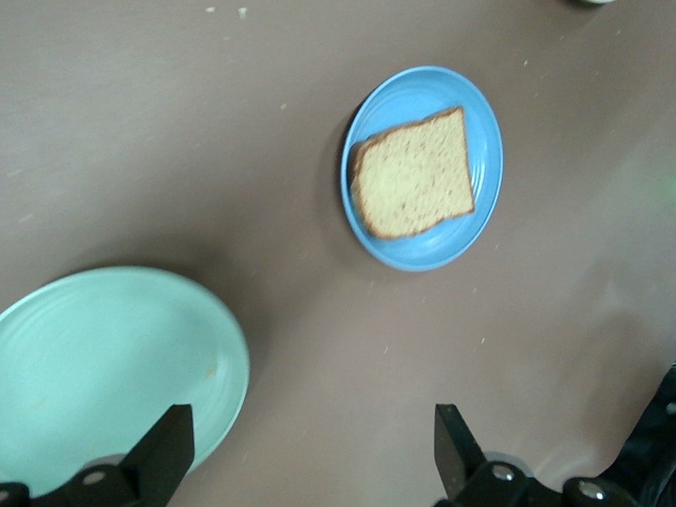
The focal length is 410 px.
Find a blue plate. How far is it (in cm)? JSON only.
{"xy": [418, 92], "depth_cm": 41.3}
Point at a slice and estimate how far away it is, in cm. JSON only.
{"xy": [412, 184], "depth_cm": 40.6}
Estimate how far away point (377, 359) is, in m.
0.46
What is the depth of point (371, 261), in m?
0.43
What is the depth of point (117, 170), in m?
0.31
